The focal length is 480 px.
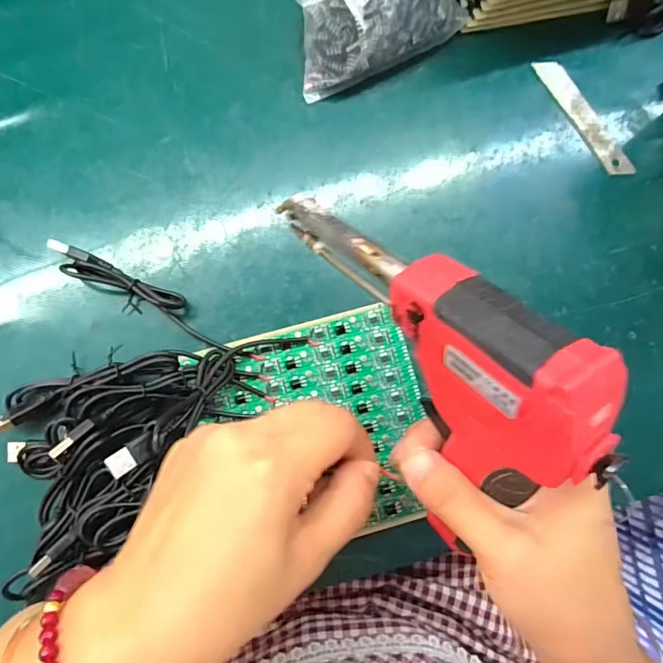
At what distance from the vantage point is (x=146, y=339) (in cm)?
30.9

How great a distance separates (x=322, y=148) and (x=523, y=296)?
0.566ft

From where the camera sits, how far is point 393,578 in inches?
14.66

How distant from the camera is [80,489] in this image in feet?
0.891

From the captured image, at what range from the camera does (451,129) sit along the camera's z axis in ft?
1.112

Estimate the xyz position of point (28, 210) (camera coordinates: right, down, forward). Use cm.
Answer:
(-20.3, -8.1, 31.6)

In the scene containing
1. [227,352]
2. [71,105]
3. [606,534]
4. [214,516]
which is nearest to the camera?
[214,516]

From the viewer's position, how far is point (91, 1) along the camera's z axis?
0.338 meters

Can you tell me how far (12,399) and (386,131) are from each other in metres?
0.304

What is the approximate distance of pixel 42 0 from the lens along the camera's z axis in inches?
13.20

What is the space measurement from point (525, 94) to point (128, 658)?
395 millimetres

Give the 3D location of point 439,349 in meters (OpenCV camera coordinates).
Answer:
(0.040, 0.007, 0.178)

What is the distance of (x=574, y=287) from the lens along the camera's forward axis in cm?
33.4

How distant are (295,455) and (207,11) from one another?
329 mm

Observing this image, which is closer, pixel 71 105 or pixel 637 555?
pixel 71 105

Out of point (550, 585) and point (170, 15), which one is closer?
point (550, 585)

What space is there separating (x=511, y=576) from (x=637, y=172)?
0.303 metres

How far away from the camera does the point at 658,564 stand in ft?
2.548

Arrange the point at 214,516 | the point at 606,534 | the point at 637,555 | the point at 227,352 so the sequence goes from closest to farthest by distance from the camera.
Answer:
the point at 214,516 → the point at 606,534 → the point at 227,352 → the point at 637,555

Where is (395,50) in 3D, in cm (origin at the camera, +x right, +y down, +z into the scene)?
(4.2, -18.6, 32.6)

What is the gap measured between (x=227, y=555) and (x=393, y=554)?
0.182 meters

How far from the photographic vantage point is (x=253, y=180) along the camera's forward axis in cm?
33.1
